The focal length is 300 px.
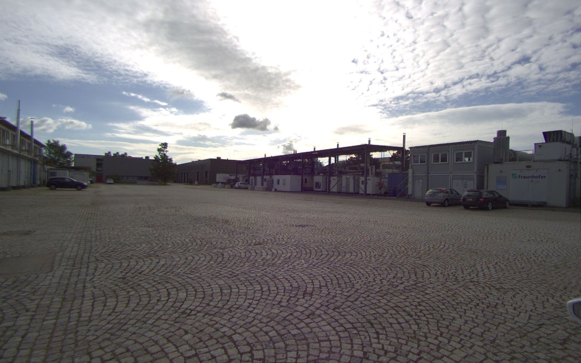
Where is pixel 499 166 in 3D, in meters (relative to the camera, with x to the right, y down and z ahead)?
(18.71, -1.50, 26.96)

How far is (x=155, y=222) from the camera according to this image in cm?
970

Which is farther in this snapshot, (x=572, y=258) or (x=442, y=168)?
(x=442, y=168)

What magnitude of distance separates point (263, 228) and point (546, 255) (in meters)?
6.75

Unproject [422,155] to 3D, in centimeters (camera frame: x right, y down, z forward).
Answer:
(1549, -331, 3556)

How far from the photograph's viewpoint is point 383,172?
4488 cm

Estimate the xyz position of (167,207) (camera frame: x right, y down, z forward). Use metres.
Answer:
(-6.29, 1.16, 14.99)

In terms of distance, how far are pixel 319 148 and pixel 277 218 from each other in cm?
3937

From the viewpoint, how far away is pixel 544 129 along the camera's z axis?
2527cm

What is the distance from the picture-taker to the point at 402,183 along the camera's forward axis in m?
38.9

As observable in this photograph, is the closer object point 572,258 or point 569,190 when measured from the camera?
point 572,258

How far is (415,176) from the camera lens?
112ft

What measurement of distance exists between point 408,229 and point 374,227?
1.01m

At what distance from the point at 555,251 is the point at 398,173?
33.5 metres

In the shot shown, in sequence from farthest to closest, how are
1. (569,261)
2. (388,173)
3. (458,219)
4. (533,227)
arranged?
(388,173) > (458,219) > (533,227) > (569,261)

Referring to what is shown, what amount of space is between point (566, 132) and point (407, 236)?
27769 mm

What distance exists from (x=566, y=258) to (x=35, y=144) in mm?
69677

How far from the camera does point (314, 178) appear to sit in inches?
2135

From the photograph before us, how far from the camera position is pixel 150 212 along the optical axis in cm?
1266

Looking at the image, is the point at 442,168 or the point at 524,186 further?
the point at 442,168

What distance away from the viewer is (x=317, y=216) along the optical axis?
1206 cm

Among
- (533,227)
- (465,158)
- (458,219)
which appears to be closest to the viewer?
(533,227)

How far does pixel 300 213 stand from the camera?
13.2 meters
